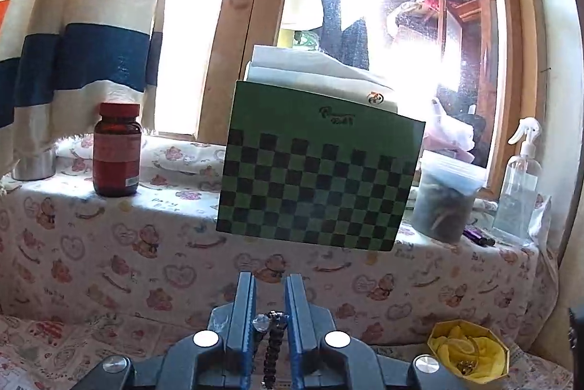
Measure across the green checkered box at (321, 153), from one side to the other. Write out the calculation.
Actual span ≈ 13.2 cm
Edges: (306, 243), (331, 97)
Span in pixels = √((331 − 306)² + (243 − 97)²) = 148 px
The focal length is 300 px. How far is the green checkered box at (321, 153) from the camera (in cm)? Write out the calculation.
Depth = focal length × actual span / span in pixels = 300 × 13.2 / 148 = 26.8 cm
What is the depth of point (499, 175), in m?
0.463
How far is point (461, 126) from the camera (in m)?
0.472
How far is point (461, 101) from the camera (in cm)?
85.0
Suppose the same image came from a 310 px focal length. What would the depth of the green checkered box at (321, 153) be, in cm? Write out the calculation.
Depth = focal length × actual span / span in pixels = 310 × 13.2 / 148 = 27.6 cm
